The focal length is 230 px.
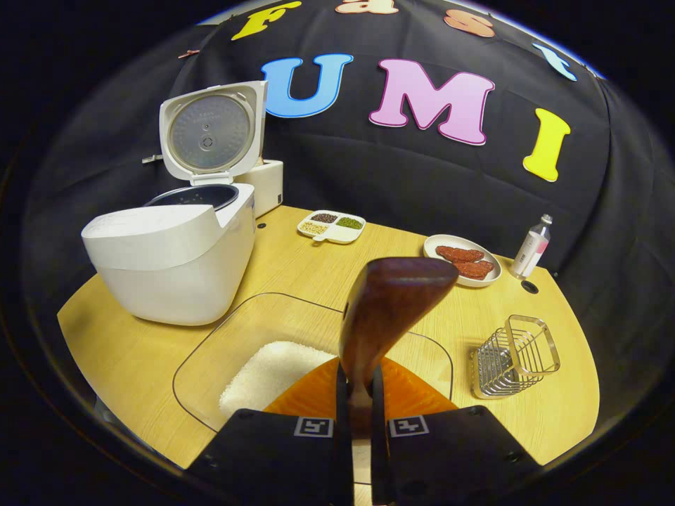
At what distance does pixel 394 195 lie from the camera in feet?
2.216

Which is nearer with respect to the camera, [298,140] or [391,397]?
[391,397]

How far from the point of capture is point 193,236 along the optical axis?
19.3cm

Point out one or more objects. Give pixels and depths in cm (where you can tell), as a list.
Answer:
- rice container (245, 337): 26.7 cm
- counter (131, 358)
- wooden spoon (384, 317): 7.5 cm

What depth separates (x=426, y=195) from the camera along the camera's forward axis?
25.43 inches

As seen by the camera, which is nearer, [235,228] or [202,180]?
[235,228]

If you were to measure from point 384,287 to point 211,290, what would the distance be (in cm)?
24.6

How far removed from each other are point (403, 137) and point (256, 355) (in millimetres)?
689

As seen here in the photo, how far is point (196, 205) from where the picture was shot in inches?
8.15

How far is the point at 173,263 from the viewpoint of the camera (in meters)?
0.189

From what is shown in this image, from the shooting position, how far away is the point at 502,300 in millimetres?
366

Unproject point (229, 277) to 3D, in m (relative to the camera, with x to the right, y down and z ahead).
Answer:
(-0.148, 0.036, 0.282)

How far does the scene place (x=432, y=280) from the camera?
0.067 m

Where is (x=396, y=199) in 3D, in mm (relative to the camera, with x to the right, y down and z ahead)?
(183, -195, 681)

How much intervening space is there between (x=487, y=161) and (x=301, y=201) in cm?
64.0

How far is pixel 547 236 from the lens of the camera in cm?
36.2

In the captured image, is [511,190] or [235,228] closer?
[235,228]

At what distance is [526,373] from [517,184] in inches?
26.89
